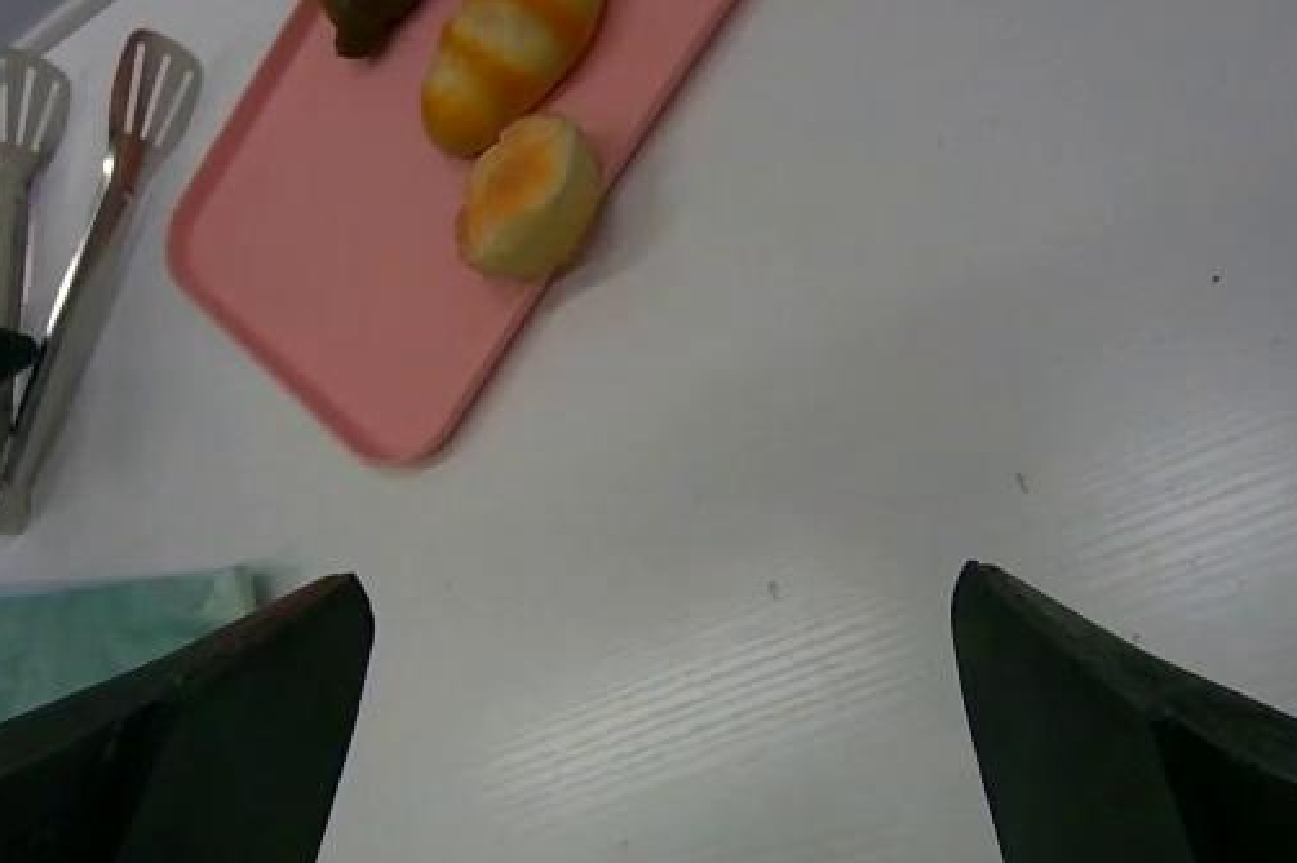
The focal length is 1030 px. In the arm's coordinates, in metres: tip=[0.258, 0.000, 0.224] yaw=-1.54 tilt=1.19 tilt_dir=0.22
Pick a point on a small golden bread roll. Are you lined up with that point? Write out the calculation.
Small golden bread roll: pixel (530, 6)
Spot straight below the gripper: (948, 671)
Gap right in the image ≈ -0.134 m
Gap up in the image ≈ 0.261 m
Image right, in the arm's axes = (cos(yaw), sin(yaw)) = (cos(-1.54), sin(-1.54)) = (0.031, -1.000)
Image up, in the arm's axes = (-sin(yaw), cos(yaw)) = (1.000, 0.031)
Move = gap right × image right + gap up × image up = -0.134 × (0.031, -1.000) + 0.261 × (1.000, 0.031) = (0.257, 0.142) m
New position = tip + move = (0.258, 0.000) + (0.257, 0.142) = (0.515, 0.142) m
Length of the move = √(0.257² + 0.142²) = 0.294 m
Lined up (within 0.02 m)? 0.294 ≥ 0.02, so no
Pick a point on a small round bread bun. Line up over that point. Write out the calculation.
Small round bread bun: pixel (538, 182)
Spot straight below the gripper: (948, 671)
Gap right in the image ≈ -0.122 m
Gap up in the image ≈ 0.174 m
Image right, in the arm's axes = (cos(yaw), sin(yaw)) = (cos(-1.54), sin(-1.54)) = (0.031, -1.000)
Image up, in the arm's axes = (-sin(yaw), cos(yaw)) = (1.000, 0.031)
Move = gap right × image right + gap up × image up = -0.122 × (0.031, -1.000) + 0.174 × (1.000, 0.031) = (0.170, 0.127) m
New position = tip + move = (0.258, 0.000) + (0.170, 0.127) = (0.428, 0.127) m
Length of the move = √(0.170² + 0.127²) = 0.212 m
Lined up before moving (within 0.02 m)? 0.212 ≥ 0.02, so no
